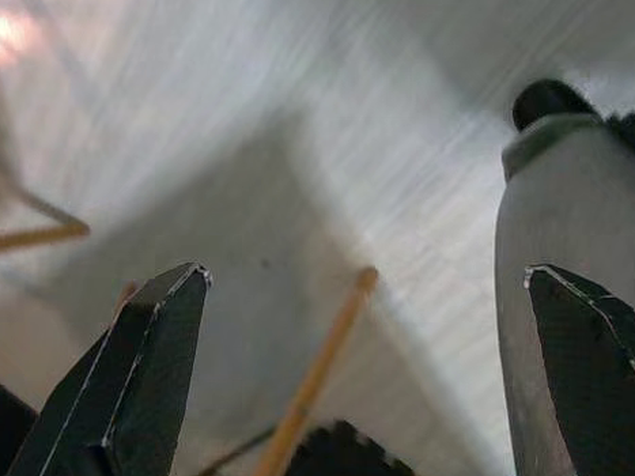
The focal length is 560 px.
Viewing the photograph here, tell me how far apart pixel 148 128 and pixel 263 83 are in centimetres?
17.4

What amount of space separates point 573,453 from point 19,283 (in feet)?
3.325

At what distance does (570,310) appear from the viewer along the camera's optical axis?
94 mm

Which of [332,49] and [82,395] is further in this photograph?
[332,49]

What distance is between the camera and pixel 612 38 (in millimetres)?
479

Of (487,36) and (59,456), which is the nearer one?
(59,456)

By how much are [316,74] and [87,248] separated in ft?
1.592

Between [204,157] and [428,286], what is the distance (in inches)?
12.49

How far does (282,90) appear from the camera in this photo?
1.956ft

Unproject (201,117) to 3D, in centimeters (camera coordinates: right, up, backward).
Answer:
(-13.5, 14.1, -64.7)

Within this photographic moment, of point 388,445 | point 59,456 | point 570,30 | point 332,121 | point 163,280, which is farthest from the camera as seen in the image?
point 388,445

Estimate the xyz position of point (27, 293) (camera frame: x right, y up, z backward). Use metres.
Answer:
(-0.489, -0.092, -0.954)

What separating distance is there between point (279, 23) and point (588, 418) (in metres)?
0.538

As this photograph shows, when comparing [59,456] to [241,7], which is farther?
[241,7]

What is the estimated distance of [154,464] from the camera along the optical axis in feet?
0.274

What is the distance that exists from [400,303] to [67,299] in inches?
22.08

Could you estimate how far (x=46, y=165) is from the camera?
79.7 cm

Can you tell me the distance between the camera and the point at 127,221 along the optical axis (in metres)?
0.801

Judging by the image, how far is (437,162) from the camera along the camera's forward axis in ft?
1.898

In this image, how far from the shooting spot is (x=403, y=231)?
642 millimetres

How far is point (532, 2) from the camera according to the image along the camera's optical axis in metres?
0.485

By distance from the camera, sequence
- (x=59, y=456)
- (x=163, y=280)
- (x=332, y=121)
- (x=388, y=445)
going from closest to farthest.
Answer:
(x=59, y=456)
(x=163, y=280)
(x=332, y=121)
(x=388, y=445)

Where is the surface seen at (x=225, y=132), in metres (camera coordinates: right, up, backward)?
(-0.109, 0.125, -0.653)
